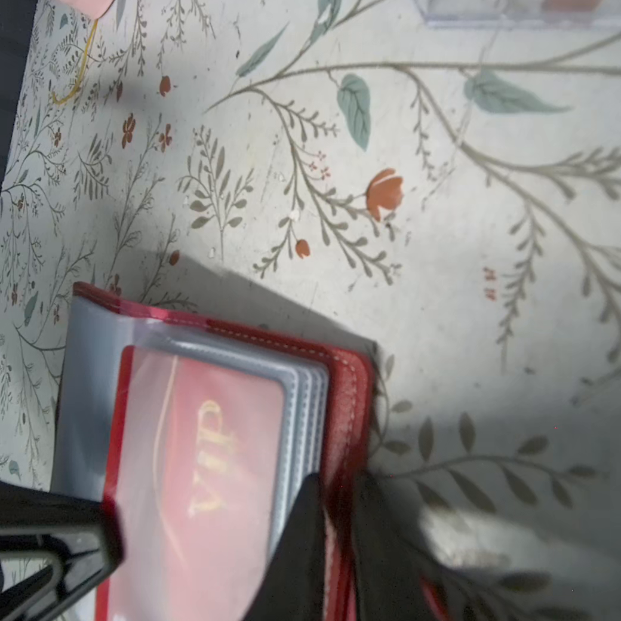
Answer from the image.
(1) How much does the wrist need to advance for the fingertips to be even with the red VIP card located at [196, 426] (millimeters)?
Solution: 13 mm
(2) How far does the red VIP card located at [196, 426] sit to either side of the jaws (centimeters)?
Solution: left by 3.9 cm
